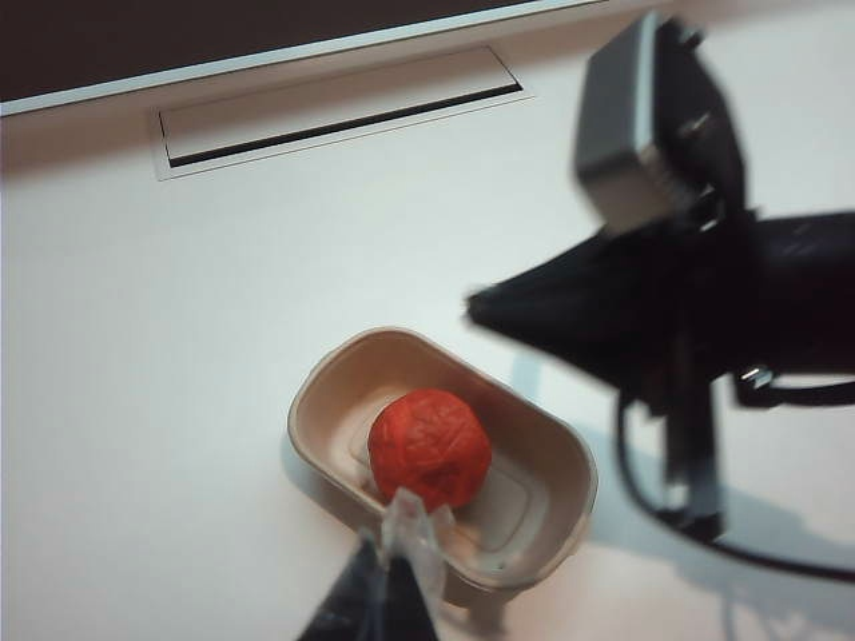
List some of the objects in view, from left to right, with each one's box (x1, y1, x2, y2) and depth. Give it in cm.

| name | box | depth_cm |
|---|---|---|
| beige cardboard tray | [289, 329, 597, 592] | 38.8 |
| red ball | [369, 389, 492, 511] | 34.0 |

